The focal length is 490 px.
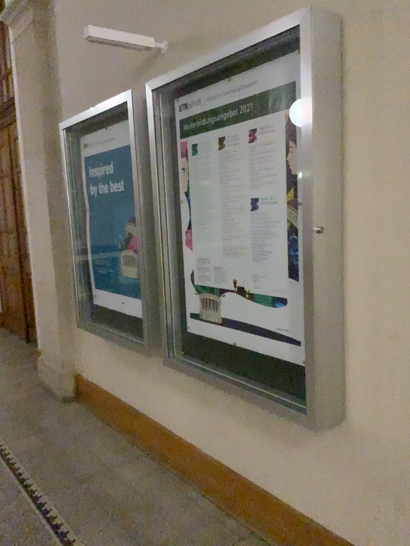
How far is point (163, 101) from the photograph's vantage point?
97.6 inches

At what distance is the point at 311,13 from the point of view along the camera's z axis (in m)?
1.68

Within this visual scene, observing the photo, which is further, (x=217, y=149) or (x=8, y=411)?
(x=8, y=411)

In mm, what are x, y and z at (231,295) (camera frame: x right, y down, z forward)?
(123, 103, 2242)

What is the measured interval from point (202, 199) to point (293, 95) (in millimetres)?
707

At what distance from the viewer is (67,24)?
3587 mm

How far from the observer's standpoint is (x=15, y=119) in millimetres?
4172

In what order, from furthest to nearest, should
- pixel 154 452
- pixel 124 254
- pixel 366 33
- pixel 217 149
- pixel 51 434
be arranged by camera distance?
pixel 51 434 → pixel 154 452 → pixel 124 254 → pixel 217 149 → pixel 366 33

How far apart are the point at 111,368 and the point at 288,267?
2.09 metres

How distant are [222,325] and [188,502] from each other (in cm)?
102

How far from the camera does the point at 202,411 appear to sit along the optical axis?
2.67 meters

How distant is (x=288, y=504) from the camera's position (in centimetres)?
218

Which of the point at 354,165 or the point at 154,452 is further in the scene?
the point at 154,452

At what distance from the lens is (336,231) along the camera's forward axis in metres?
1.77

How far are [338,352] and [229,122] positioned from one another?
107 cm

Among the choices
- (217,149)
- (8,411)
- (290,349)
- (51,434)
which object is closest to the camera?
(290,349)

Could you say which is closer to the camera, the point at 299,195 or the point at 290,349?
the point at 299,195

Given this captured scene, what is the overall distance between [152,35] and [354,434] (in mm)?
2275

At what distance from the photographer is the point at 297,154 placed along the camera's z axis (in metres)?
1.73

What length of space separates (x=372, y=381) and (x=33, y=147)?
348cm

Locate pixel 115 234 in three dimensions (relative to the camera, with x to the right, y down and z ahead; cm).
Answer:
(-58, -25, 315)

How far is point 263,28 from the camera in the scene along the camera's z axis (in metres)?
1.78

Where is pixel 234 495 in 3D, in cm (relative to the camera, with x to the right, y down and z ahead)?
(15, 112, 245)
